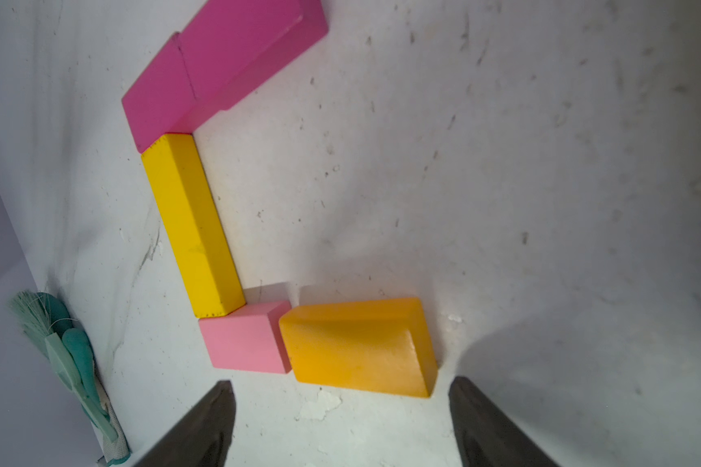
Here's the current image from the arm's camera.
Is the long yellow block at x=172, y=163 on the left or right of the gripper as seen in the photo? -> left
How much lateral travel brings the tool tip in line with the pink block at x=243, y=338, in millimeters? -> left by 50 mm
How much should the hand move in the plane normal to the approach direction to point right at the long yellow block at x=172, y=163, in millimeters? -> left by 86 mm / up by 58 mm
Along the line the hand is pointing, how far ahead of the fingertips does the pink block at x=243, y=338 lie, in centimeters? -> around 4.0 cm
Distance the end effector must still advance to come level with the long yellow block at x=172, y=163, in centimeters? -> around 7.6 cm
